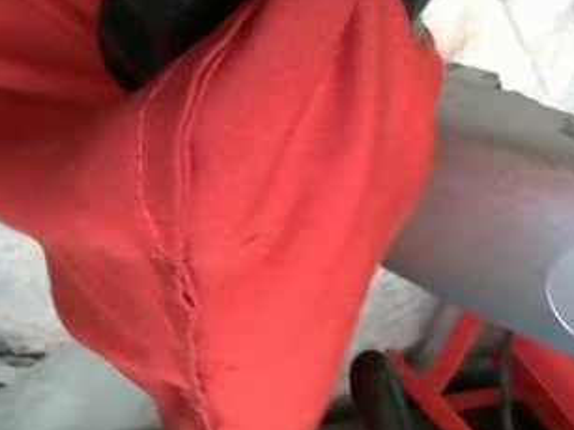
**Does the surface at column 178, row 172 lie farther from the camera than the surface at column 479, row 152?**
No.

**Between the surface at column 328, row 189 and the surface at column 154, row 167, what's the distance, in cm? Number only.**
1.6

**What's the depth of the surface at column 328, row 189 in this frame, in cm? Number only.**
6.8

